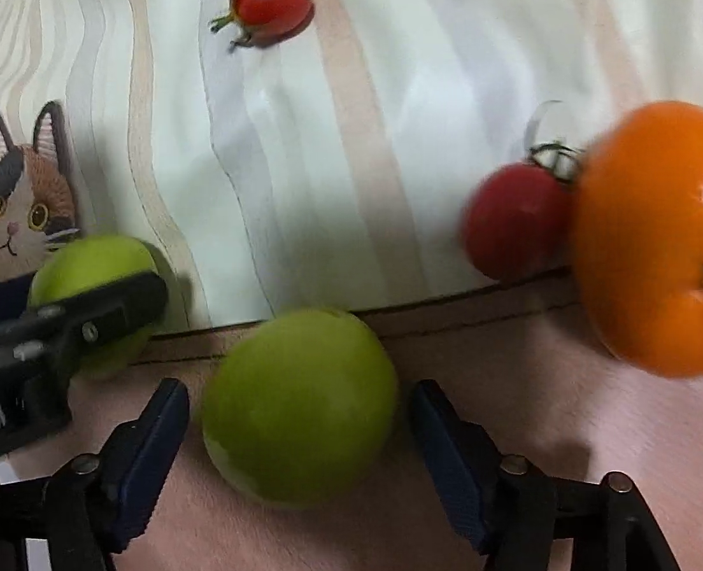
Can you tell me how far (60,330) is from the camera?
0.248 feet

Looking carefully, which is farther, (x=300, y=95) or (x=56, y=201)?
(x=56, y=201)

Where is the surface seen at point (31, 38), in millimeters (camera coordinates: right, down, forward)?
(-188, -153, 140)

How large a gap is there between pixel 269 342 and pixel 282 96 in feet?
0.238

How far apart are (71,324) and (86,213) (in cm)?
8.0

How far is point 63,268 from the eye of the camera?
0.332 feet

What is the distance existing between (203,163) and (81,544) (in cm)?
11.6

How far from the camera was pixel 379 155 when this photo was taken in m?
0.102

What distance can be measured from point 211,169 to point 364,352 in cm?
7.9

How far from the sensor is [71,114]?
130 mm

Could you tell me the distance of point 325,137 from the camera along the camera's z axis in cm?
10.6

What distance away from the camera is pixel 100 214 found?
0.133 m

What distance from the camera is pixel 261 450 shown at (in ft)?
0.267

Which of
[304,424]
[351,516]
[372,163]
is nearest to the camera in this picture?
[304,424]

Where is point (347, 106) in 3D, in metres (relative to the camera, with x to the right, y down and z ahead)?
(0.000, -0.050, 0.102)

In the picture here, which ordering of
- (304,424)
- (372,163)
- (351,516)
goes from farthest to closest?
(351,516), (372,163), (304,424)

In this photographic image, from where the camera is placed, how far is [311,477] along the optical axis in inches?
3.25

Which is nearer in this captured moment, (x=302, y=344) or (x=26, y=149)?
(x=302, y=344)

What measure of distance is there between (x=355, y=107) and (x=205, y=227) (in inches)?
2.48

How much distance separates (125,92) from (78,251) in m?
0.070

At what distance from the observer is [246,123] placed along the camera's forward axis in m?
0.113

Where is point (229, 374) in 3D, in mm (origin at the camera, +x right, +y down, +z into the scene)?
(-29, 22, 90)

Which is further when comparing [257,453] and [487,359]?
[487,359]
